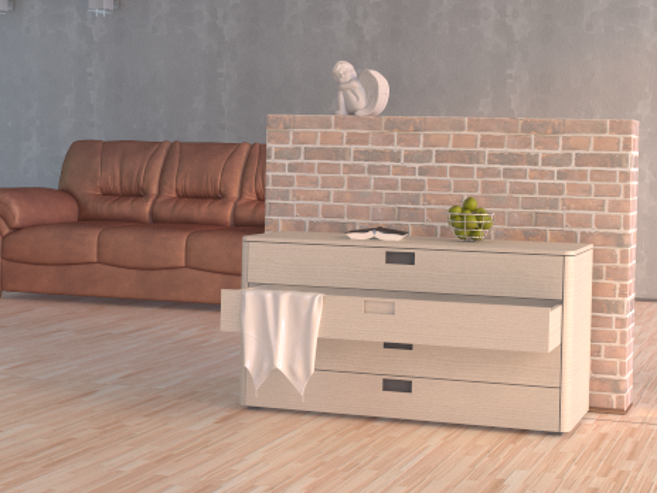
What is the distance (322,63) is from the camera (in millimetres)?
8680

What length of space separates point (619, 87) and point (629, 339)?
149 inches

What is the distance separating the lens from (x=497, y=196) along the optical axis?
458 centimetres

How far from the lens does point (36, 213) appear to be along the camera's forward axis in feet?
25.4

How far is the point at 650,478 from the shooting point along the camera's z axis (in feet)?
11.8

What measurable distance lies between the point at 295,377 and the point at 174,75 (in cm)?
528

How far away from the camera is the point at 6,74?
9588 millimetres

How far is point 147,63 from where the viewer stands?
917 cm

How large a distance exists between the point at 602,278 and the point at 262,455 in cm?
142

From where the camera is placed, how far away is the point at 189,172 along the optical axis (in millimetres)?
7939

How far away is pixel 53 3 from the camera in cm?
941

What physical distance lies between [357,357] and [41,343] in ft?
7.14

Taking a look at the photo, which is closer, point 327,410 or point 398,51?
point 327,410

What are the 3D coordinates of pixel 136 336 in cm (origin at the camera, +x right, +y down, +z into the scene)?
(-92, 43, 623)

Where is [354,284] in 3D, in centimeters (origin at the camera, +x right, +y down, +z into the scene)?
(9, 13, 431)

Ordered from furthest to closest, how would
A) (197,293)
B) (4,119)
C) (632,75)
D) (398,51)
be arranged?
(4,119), (398,51), (632,75), (197,293)

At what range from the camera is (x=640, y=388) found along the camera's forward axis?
4963 mm

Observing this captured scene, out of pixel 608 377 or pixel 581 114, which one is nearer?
pixel 608 377

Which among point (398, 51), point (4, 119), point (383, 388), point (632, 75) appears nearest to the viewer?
point (383, 388)

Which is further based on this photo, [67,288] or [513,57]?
[513,57]

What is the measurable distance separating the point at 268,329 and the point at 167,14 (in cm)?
536

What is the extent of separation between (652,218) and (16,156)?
4735 millimetres

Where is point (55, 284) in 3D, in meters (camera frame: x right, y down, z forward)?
(-1.58, 0.21, 7.50)
